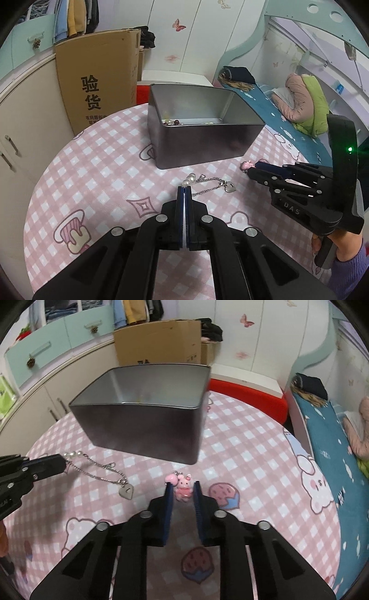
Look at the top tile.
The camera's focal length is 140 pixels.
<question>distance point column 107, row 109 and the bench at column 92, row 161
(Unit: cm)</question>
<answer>approx 72.1 centimetres</answer>
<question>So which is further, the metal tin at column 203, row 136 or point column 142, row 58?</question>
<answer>I'd go with point column 142, row 58.</answer>
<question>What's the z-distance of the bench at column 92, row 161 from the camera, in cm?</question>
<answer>Approximately 15.8 centimetres.</answer>
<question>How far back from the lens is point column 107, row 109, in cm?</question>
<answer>It's 72.8 centimetres away.</answer>
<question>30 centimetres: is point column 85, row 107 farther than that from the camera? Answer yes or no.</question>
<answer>Yes.</answer>
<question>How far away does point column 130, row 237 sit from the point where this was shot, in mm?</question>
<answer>69 millimetres, roughly.</answer>
